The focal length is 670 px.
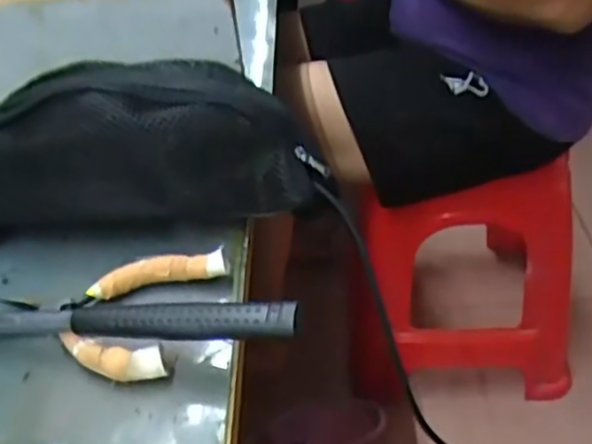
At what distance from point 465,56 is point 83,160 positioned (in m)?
0.567

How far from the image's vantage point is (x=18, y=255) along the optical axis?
46.2 centimetres

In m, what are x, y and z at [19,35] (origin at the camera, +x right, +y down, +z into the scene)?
(-0.207, -0.139, 0.504)

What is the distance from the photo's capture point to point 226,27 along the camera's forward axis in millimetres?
507

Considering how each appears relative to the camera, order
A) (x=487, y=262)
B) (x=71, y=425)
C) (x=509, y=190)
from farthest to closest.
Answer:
(x=487, y=262)
(x=509, y=190)
(x=71, y=425)

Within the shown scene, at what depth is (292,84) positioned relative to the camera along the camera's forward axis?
3.205ft

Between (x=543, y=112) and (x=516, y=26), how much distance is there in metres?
0.153

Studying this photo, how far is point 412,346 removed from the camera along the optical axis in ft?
3.757

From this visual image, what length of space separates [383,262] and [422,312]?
363 mm

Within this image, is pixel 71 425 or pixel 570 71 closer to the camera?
pixel 71 425

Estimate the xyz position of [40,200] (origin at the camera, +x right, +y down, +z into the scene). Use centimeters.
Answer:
(-17.0, -1.4, 44.7)

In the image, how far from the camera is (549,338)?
113.0 cm

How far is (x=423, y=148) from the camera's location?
2.926ft

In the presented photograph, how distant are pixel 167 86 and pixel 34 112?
0.295 feet

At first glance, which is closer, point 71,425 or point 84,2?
point 71,425

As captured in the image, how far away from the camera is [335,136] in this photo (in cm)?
92.4

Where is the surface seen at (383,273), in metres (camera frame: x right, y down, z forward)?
(0.140, 0.082, 1.078)

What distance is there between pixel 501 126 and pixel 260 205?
0.544m

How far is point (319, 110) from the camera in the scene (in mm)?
935

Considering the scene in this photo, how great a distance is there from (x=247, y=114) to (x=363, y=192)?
552mm

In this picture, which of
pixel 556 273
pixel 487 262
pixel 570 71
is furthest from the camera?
pixel 487 262

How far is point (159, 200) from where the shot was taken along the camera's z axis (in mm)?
438

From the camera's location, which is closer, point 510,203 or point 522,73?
point 522,73
